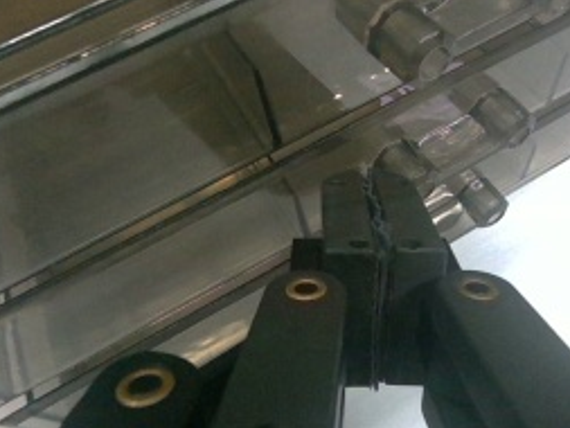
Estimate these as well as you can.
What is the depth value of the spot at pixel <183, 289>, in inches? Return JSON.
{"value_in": 4.2}
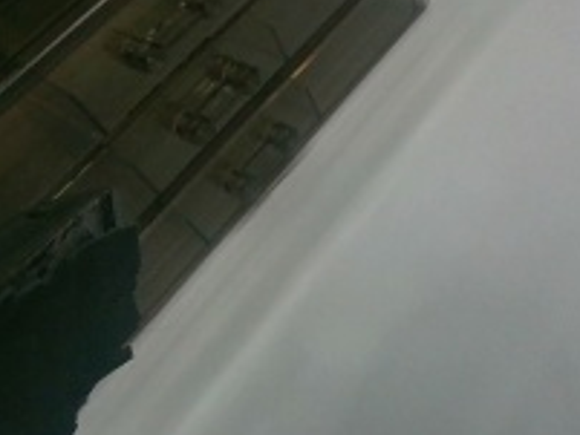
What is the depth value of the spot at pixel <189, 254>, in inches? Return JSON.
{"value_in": 9.8}
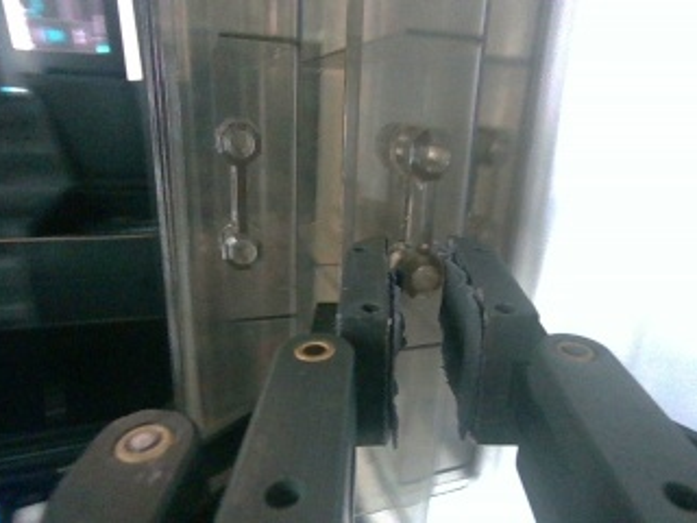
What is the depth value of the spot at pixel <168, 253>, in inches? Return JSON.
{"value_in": 4.7}
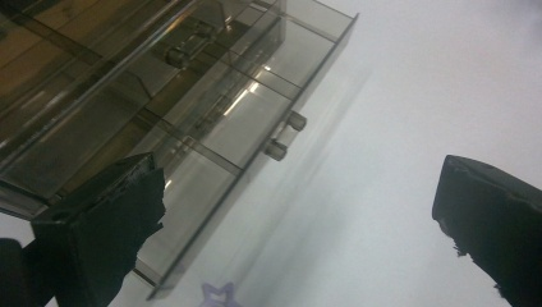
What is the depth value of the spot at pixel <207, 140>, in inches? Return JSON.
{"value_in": 9.0}
